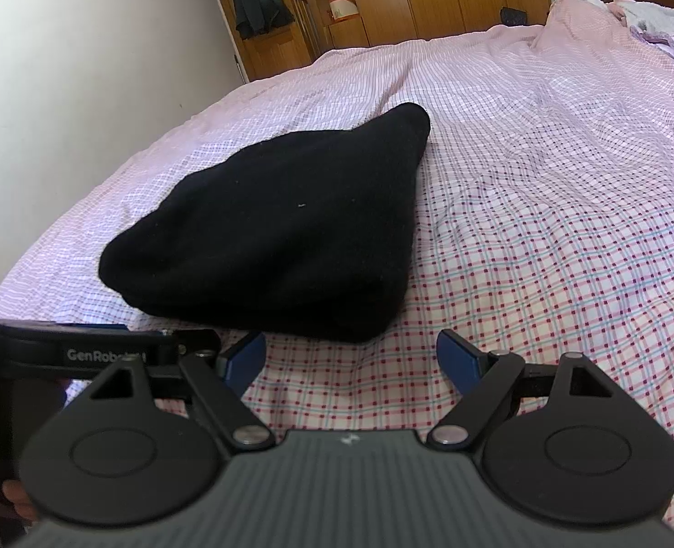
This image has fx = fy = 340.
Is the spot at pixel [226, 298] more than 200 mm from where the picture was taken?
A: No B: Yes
A: No

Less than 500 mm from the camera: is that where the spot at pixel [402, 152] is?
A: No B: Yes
B: Yes

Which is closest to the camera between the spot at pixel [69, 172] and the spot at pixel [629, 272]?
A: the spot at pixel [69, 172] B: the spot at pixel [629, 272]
B: the spot at pixel [629, 272]

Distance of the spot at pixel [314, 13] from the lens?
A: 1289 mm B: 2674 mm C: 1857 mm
B: 2674 mm

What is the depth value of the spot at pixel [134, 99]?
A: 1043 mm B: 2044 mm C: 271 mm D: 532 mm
B: 2044 mm

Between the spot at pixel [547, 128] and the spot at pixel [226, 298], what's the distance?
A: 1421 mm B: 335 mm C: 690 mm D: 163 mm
B: 335 mm

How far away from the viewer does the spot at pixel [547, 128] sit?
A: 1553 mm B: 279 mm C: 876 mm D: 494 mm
B: 279 mm

